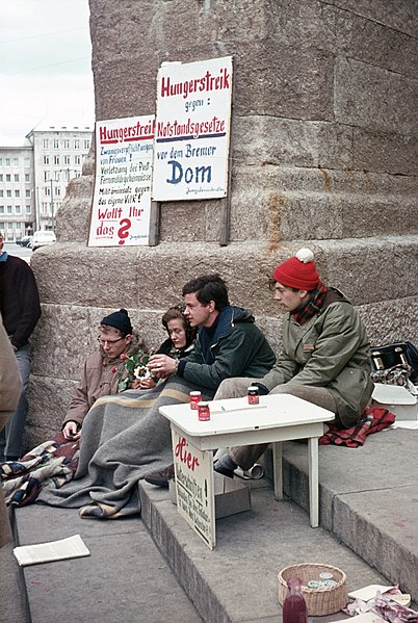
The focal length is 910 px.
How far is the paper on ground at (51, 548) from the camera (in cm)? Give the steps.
Edge pixels: (14, 556), (85, 545)
Real size ≈ 35.6 cm
Size in pixels = √((85 − 14)² + (556 − 545)²) = 72 px
Distance from the camera = focal length × real size ÷ size in pixels = 910 × 35.6 ÷ 72 = 449.9 cm
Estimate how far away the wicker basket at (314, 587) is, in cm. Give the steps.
Edge pixels: (278, 589), (347, 589)
Real size ≈ 24.8 cm
Size in pixels = 347 − 278 = 69 px
Distance from the camera = focal length × real size ÷ size in pixels = 910 × 24.8 ÷ 69 = 327.1 cm
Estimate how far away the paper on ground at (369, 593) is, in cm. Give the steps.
Edge pixels: (348, 595), (395, 587)
Real size ≈ 18.1 cm
Size in pixels = √((395 − 348)² + (595 − 587)²) = 48 px
Distance from the camera = focal length × real size ÷ size in pixels = 910 × 18.1 ÷ 48 = 343.1 cm
